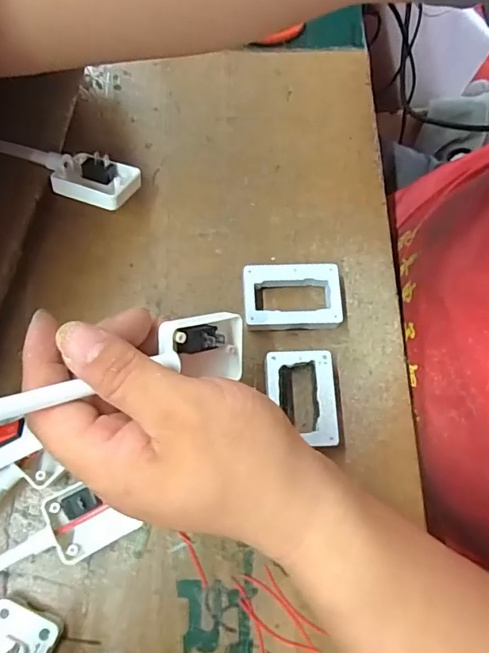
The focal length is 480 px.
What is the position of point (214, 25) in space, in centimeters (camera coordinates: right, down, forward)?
(-1.5, -14.9, 23.8)

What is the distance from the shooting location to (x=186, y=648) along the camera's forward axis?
265mm

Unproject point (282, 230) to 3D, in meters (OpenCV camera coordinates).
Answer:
(0.026, -0.066, 0.334)

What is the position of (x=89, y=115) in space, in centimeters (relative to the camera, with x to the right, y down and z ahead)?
(-11.2, -15.3, 34.4)

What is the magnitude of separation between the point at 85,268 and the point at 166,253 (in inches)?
2.16

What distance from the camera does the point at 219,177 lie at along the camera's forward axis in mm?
342

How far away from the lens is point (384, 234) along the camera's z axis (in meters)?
0.34

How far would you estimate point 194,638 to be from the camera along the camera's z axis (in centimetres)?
26.6

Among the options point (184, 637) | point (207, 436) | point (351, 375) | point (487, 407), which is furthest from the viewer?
point (351, 375)

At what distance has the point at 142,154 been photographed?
1.127 feet

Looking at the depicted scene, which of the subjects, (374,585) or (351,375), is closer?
(374,585)

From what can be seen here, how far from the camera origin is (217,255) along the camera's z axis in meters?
0.33

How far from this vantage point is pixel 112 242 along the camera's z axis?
0.32 metres

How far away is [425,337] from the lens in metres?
0.30

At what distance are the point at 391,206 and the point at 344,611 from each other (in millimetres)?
324

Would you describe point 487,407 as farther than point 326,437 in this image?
No

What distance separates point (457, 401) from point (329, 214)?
148 mm

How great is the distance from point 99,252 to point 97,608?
8.46 inches

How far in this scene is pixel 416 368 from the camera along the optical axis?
326 millimetres

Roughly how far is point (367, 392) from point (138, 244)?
0.18 metres

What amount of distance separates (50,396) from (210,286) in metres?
0.15

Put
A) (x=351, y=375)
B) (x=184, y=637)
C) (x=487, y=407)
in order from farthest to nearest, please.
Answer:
(x=351, y=375), (x=184, y=637), (x=487, y=407)

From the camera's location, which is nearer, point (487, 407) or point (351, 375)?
point (487, 407)
